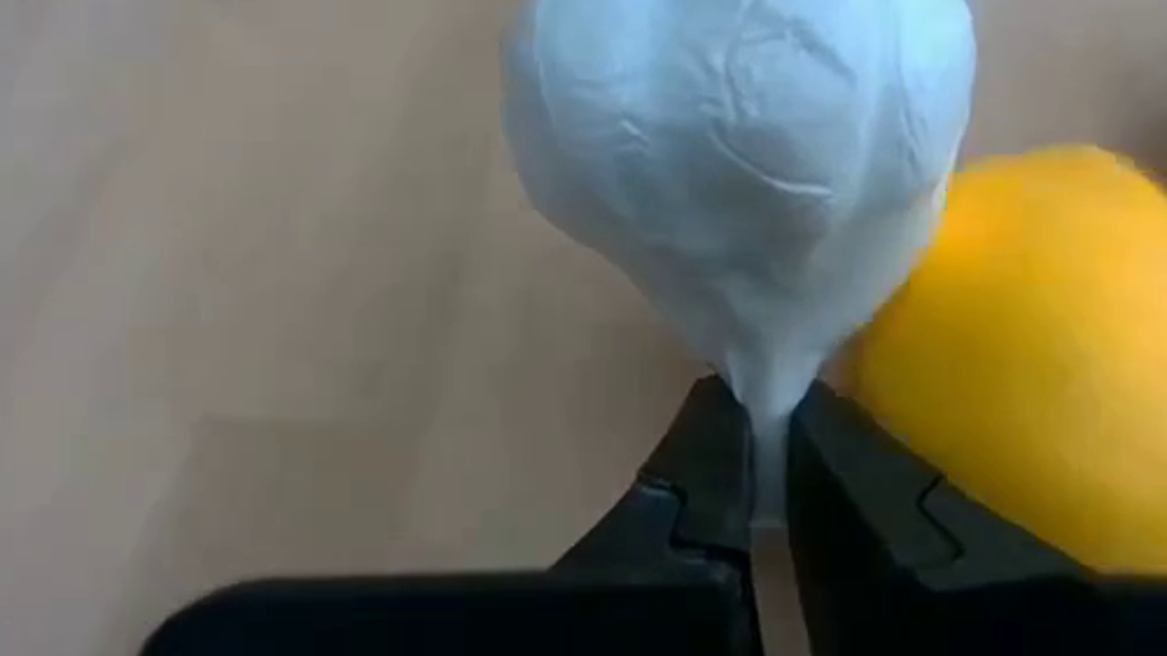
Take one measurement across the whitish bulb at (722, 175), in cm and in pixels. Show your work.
Actual size: about 5.3 cm
Edges: (507, 62), (907, 273)
Apparent size = sqrt((907 - 507)^2 + (273 - 62)^2) = 452 px
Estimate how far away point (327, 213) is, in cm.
16.2
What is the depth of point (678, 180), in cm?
8.0
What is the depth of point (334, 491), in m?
0.132
